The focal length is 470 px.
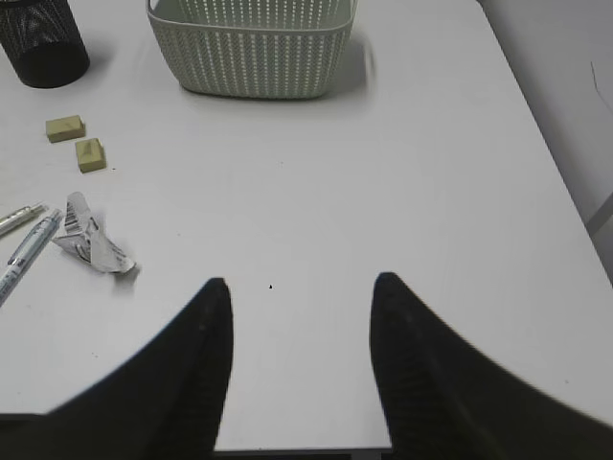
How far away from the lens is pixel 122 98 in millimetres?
507

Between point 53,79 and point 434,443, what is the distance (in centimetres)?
55.3

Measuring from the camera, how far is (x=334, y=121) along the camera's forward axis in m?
0.494

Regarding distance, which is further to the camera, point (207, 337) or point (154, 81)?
point (154, 81)

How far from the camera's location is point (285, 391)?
324 mm

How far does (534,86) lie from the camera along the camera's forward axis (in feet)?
1.785

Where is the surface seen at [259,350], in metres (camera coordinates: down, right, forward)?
(0.100, -0.036, 0.341)

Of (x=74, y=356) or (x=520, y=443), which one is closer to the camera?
(x=520, y=443)

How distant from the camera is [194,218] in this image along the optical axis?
41.1cm

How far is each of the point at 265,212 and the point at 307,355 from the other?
134 mm

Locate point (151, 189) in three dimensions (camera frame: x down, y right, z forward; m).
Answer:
(-0.021, -0.143, 0.430)

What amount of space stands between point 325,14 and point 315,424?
44.8 cm

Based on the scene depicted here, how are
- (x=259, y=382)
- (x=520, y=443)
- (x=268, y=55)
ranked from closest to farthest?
(x=520, y=443), (x=259, y=382), (x=268, y=55)

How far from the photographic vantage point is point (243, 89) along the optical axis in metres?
0.495

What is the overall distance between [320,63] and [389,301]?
40.3 centimetres

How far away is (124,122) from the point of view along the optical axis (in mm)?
484

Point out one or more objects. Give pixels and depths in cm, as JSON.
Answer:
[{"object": "pen holder", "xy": [39, 43], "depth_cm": 47.7}, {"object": "basket", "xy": [254, 53], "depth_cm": 45.4}]

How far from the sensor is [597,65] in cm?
51.3
